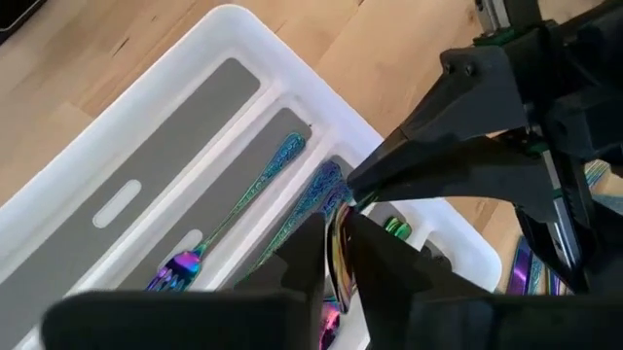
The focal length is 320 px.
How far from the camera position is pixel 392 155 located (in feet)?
0.467

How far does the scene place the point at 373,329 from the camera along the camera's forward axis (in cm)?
8.2

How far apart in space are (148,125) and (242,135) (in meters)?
0.070

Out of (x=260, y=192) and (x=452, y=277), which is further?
(x=260, y=192)

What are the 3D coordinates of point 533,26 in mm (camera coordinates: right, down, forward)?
(83, -54, 116)

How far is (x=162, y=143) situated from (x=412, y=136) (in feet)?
0.617

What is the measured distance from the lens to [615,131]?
10.9 centimetres

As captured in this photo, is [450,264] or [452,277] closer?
[452,277]

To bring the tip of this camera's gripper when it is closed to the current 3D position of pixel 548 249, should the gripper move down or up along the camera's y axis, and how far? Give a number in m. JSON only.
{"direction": "down", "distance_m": 0.023}

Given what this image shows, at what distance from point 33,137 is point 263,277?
0.817 ft

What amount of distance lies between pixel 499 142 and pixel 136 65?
250 mm

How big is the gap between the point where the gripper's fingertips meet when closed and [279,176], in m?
0.158

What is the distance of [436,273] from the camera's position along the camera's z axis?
0.065m

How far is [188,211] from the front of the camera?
24.3cm

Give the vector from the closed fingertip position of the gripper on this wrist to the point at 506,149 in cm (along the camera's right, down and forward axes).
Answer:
(7.2, -2.8, 2.3)

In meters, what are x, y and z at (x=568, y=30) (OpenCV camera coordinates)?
(0.092, -0.051, 0.112)

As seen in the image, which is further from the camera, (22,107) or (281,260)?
(22,107)

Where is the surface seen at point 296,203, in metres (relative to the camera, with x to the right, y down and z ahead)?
(-0.011, 0.026, 0.264)

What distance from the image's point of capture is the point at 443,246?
293 millimetres

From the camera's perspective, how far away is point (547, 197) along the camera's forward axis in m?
0.125

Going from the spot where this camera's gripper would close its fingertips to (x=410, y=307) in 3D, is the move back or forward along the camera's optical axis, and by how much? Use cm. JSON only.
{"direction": "back", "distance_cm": 4.9}

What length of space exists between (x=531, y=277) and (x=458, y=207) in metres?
0.114

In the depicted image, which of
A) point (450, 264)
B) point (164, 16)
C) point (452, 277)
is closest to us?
point (452, 277)

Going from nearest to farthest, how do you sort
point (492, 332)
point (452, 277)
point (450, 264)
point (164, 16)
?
point (492, 332), point (452, 277), point (164, 16), point (450, 264)

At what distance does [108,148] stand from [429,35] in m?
0.301

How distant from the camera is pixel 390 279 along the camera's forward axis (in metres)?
0.069

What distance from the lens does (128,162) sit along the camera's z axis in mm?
233
